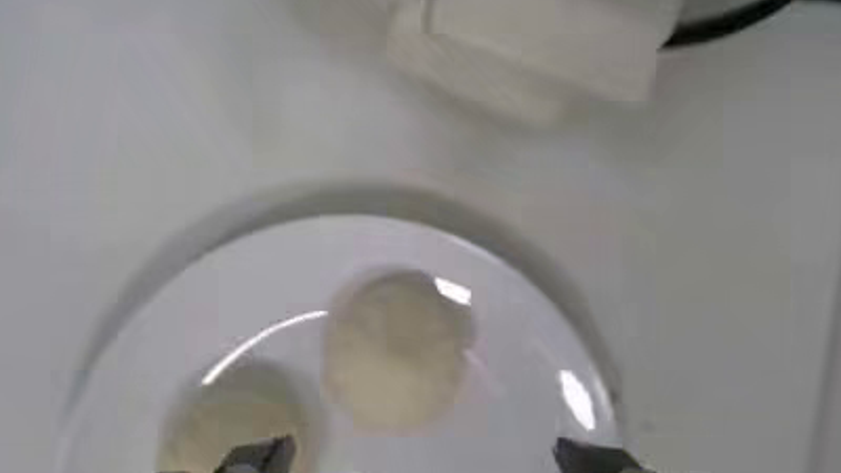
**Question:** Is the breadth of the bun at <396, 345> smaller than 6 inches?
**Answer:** Yes.

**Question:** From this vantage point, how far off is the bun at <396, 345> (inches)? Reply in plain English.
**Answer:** The z-distance from the camera to the bun at <396, 345> is 15.7 inches.

